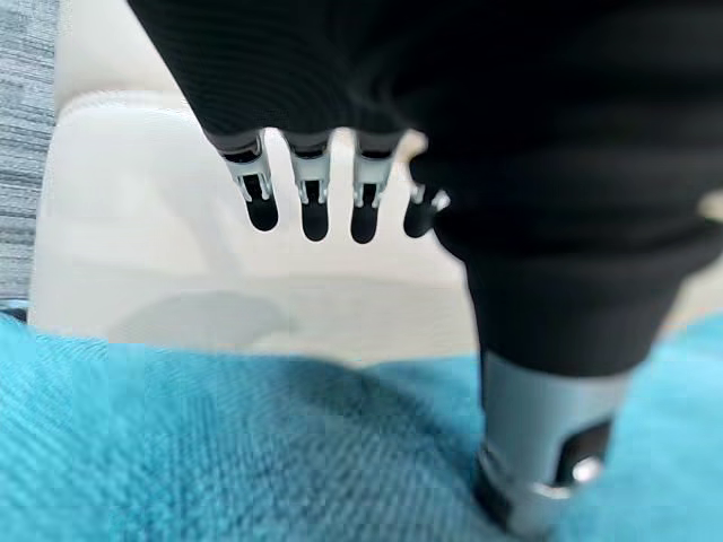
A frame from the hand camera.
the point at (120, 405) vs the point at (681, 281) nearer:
point at (681, 281)
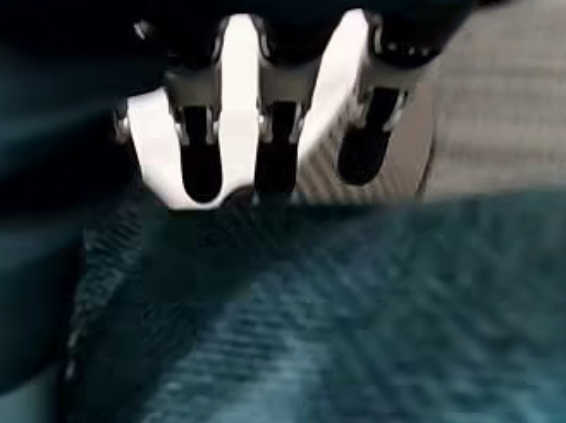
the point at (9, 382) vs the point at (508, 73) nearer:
point at (9, 382)
